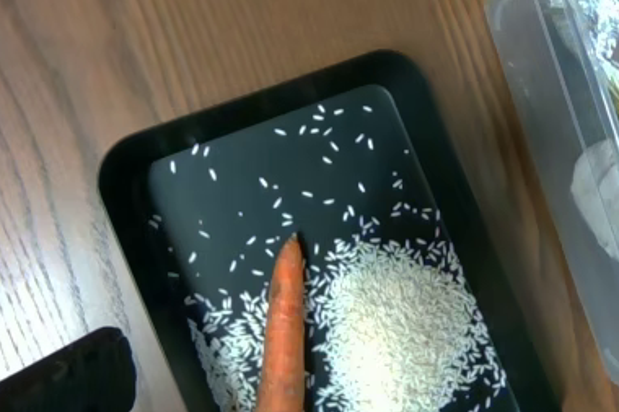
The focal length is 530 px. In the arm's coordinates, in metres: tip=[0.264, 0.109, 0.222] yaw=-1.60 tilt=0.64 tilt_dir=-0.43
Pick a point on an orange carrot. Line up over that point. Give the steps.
Orange carrot: pixel (280, 399)
Where the gripper would land: (268, 267)
Error right in the picture ≈ 0.008 m
Error up in the picture ≈ -0.072 m
Picture right, in the arm's axes = (cos(yaw), sin(yaw)) = (cos(-1.60), sin(-1.60)) = (-0.029, -1.000)
Picture up, in the arm's axes = (-sin(yaw), cos(yaw)) = (1.000, -0.029)
Move = error right · picture right + error up · picture up = 0.008 · (-0.029, -1.000) + (-0.072) · (1.000, -0.029) = (-0.072, -0.006) m
Target = tip + move = (0.264, 0.109) + (-0.072, -0.006) = (0.192, 0.103) m
Length of the move = √((-0.072)² + (-0.006)²) = 0.072 m
Already lined up (within 0.02 m)? 0.072 ≥ 0.02, so no
